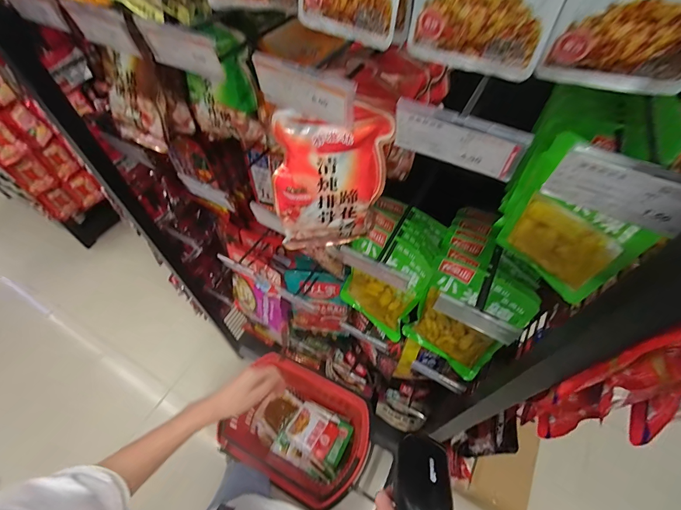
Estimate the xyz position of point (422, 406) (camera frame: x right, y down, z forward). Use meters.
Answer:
(0.245, 0.453, 0.991)

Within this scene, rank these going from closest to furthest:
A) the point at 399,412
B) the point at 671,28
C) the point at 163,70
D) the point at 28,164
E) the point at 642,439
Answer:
the point at 671,28 → the point at 642,439 → the point at 163,70 → the point at 399,412 → the point at 28,164

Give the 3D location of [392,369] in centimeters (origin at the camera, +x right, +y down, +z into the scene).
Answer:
(12.8, 28.2, 81.5)

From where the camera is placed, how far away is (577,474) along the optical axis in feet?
3.890

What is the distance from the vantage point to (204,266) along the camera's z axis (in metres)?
1.073

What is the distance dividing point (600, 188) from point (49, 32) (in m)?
0.759

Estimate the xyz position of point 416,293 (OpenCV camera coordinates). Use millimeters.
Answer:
(126, 64, 549)

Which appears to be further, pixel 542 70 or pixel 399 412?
pixel 399 412

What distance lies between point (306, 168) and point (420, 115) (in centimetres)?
16.5

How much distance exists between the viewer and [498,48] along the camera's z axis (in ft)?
0.911

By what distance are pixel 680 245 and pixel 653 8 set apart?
0.551 feet

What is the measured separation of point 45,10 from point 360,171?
0.451 metres

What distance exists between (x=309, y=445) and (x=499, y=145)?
47.44 inches

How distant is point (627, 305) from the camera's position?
0.819ft

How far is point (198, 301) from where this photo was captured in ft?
3.853

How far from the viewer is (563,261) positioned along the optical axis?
353mm

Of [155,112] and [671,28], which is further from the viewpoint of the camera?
[155,112]

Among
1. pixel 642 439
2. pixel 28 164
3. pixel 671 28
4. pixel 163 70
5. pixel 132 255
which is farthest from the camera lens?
pixel 132 255

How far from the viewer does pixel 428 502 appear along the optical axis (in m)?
0.340

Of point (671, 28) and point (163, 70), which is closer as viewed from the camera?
point (671, 28)

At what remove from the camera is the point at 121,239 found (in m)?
1.994

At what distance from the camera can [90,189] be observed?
1.658 meters

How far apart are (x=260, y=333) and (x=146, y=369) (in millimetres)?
1389
